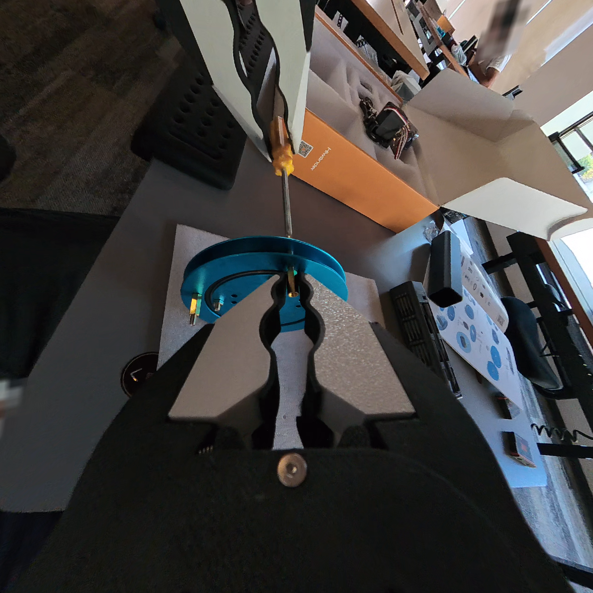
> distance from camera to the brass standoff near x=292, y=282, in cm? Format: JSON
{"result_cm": 14}
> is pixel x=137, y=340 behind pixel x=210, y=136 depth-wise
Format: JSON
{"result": false}
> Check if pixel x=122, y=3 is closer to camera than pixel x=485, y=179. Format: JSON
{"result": false}
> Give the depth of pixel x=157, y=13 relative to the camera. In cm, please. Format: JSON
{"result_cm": 138}
